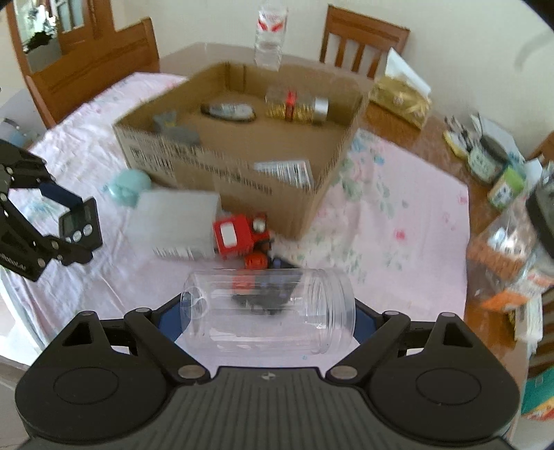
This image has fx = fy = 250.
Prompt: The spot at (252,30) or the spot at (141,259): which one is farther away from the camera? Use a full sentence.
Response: Of the spot at (252,30) and the spot at (141,259), the one farther from the camera is the spot at (252,30).

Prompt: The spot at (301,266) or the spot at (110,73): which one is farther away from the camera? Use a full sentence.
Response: Of the spot at (301,266) and the spot at (110,73), the one farther from the camera is the spot at (110,73).

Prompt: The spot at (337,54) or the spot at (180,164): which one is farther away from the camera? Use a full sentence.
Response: Of the spot at (337,54) and the spot at (180,164), the one farther from the camera is the spot at (337,54).

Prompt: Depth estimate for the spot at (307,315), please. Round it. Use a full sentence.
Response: Relative to the camera, the spot at (307,315) sits at a depth of 11 cm.

